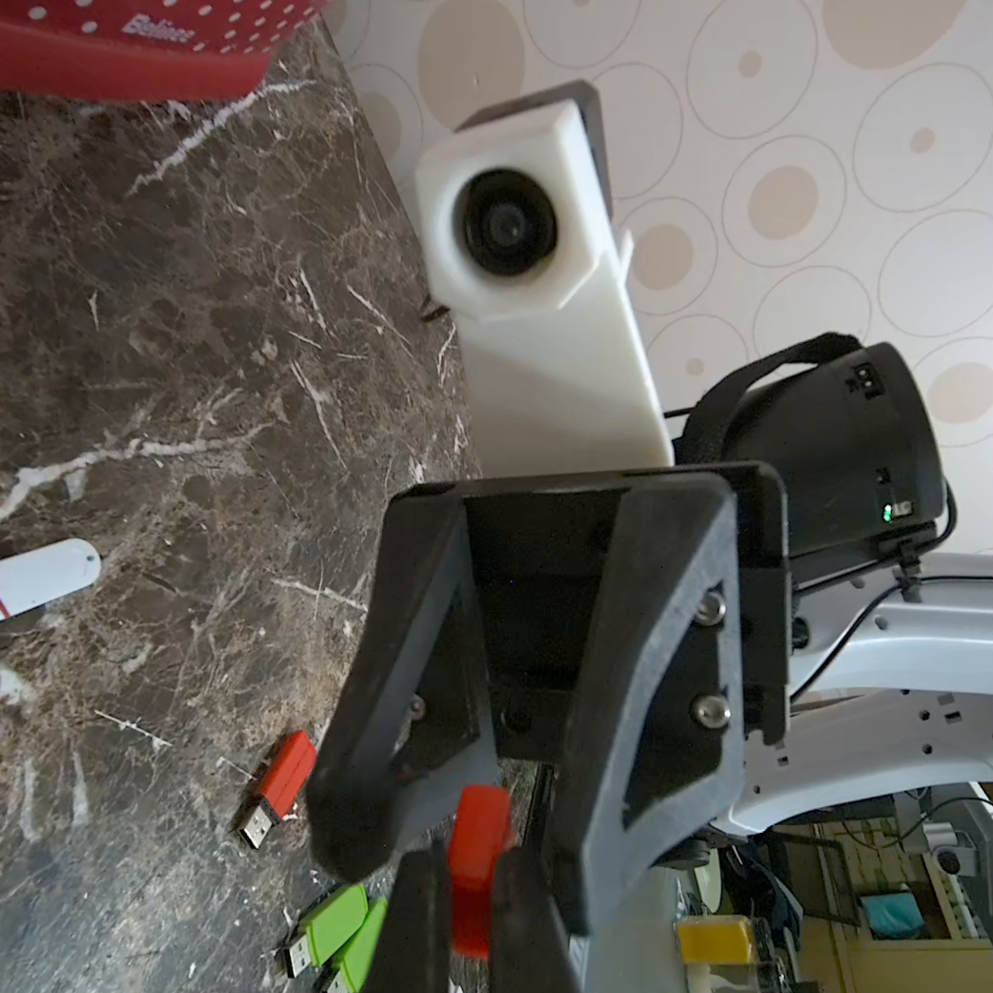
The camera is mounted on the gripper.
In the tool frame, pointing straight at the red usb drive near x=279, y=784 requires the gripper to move down.
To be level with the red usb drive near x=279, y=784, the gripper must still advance 5.8 inches.
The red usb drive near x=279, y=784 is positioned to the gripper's left.
